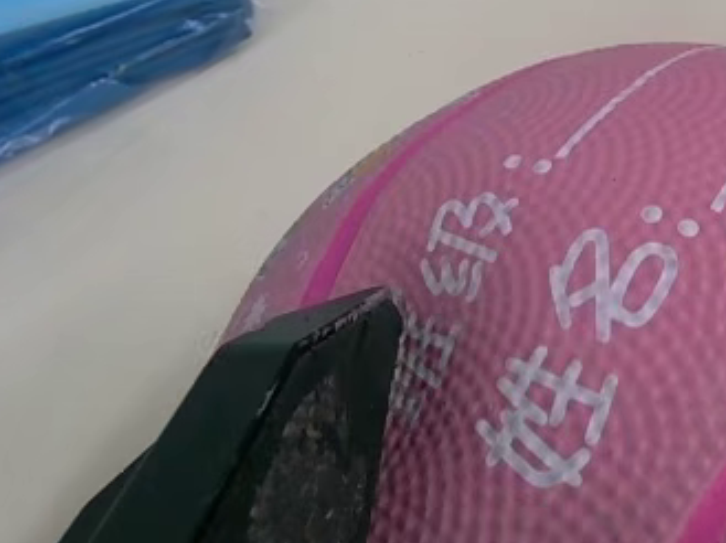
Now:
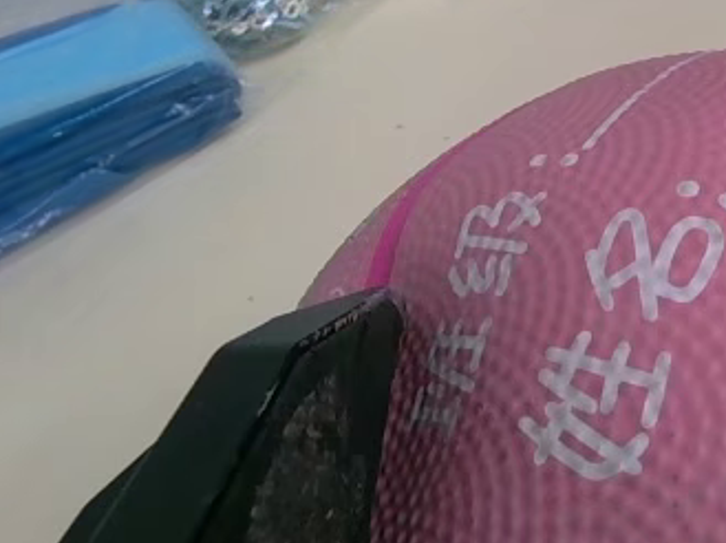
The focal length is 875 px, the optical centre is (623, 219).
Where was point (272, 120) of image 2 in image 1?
[281, 42]
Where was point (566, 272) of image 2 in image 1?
moved
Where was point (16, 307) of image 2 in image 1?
[27, 209]
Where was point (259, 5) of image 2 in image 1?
out of view
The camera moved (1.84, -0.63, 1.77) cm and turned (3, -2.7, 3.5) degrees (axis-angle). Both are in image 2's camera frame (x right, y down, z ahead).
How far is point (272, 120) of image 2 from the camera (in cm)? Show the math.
Match in image 1: (281, 42)
Lens distortion: small
Without the rotation = (281, 42) rotated by (-3, 2.7, -3.5) degrees = (322, 111)
Disparity in x = 322 − 272 = 50 px
Pixels from centre = 322 − 623 = -301 px
Depth = (focal length × move right − pixels from centre × move ahead) ÷ disparity = (875 × 1.84 − (-301) × 1.77) ÷ 50 = (1610 − (-532.77)) ÷ 50 = 2142.77 ÷ 50 = 42.9 cm
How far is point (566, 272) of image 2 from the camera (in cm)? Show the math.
Match in image 1: it moved, so can't triangulate
Depth ≈ 9.1 cm
